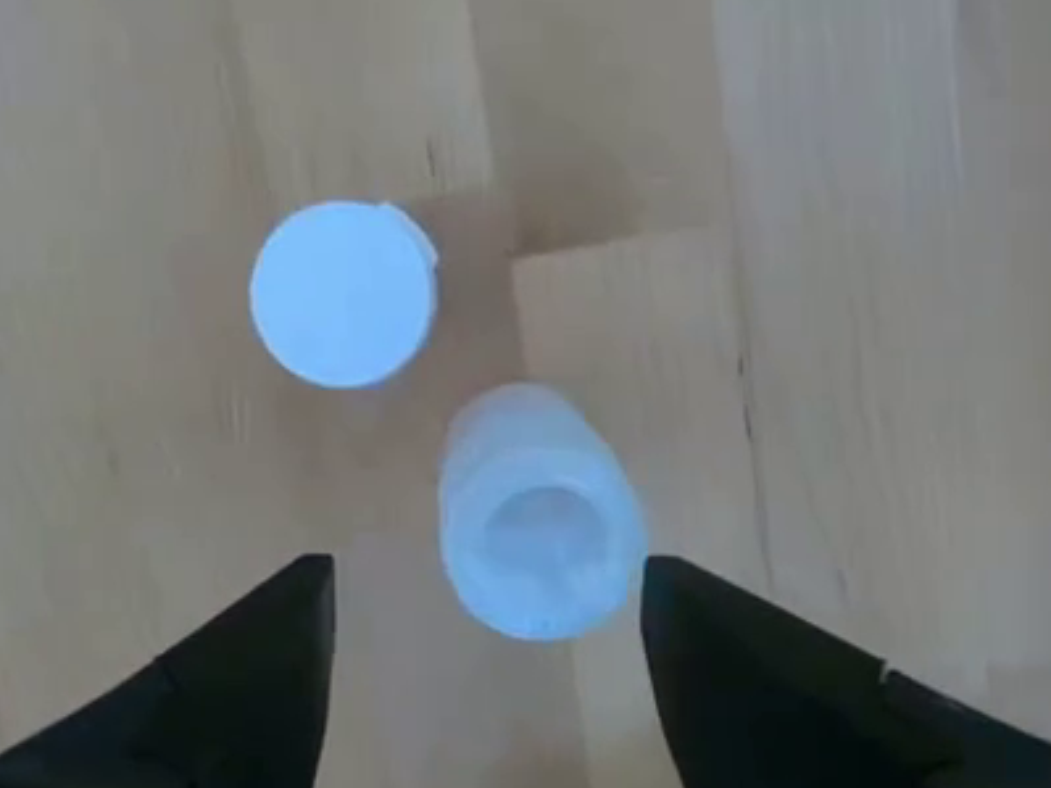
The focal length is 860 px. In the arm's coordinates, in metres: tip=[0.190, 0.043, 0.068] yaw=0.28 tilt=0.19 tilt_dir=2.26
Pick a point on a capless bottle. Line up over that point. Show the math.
Capless bottle: at (541, 544)
Going straight down, the gripper lands at: (493, 546)
Error right in the image: about 0.007 m
Error up in the image: about 0.000 m
Image right, in the arm's axes = (cos(yaw), sin(yaw)) = (cos(0.28), sin(0.28)) = (0.961, 0.276)
Image up, in the arm's axes = (-sin(yaw), cos(yaw)) = (-0.276, 0.961)
Move = error right * image right + error up * image up = 0.007 * (0.961, 0.276) + 0.000 * (-0.276, 0.961) = (0.007, 0.002) m
New position = tip + move = (0.190, 0.043) + (0.007, 0.002) = (0.197, 0.045) m
Length of the move = sqrt(0.007^2 + 0.002^2) = 0.007 m
Lined up before moving (within 0.02 m)? 0.007 < 0.02, so yes
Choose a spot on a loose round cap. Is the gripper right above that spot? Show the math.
Loose round cap: at (341, 293)
Going straight down, the gripper lands at: (493, 546)
Error right in the image: about -0.022 m
Error up in the image: about 0.036 m
Image right, in the arm's axes = (cos(yaw), sin(yaw)) = (cos(0.28), sin(0.28)) = (0.961, 0.276)
Image up, in the arm's axes = (-sin(yaw), cos(yaw)) = (-0.276, 0.961)
Move = error right * image right + error up * image up = -0.022 * (0.961, 0.276) + 0.036 * (-0.276, 0.961) = (-0.031, 0.029) m
New position = tip + move = (0.190, 0.043) + (-0.031, 0.029) = (0.159, 0.072) m
Length of the move = sqrt((-0.031)^2 + 0.029^2) = 0.042 m
Lined up (within 0.02 m)? 0.042 >= 0.02, so no
